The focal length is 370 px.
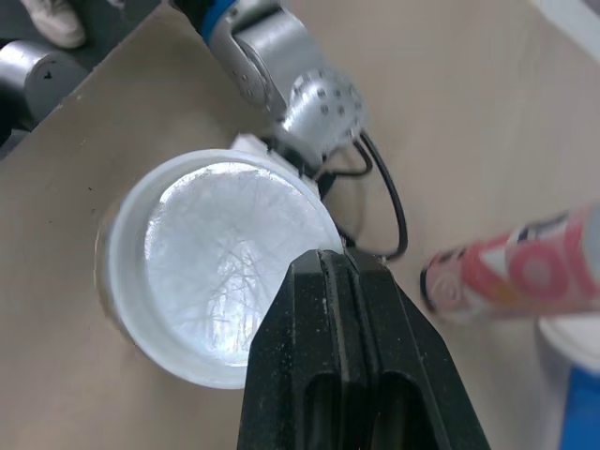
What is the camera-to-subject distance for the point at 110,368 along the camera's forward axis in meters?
0.227

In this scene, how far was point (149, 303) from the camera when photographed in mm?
106

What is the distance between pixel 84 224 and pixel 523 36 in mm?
545

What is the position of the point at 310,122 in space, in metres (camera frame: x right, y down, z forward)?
(0.006, -0.065, 0.231)

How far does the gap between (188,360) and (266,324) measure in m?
0.051

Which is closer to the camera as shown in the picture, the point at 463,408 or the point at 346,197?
the point at 463,408

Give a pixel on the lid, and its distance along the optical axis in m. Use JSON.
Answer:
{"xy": [225, 268], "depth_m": 0.111}

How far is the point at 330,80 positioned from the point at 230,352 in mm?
191

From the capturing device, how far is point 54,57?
0.351m

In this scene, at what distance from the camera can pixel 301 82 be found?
23.7cm

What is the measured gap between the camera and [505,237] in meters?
0.256

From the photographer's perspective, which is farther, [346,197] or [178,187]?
[346,197]

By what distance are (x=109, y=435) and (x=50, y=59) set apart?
337mm

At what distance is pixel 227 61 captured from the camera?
24.8cm

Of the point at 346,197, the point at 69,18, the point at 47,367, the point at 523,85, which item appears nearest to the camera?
the point at 47,367

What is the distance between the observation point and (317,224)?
10.9 cm

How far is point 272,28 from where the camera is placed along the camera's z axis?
239mm

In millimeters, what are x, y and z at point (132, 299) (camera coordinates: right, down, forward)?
(-47, 21, 102)
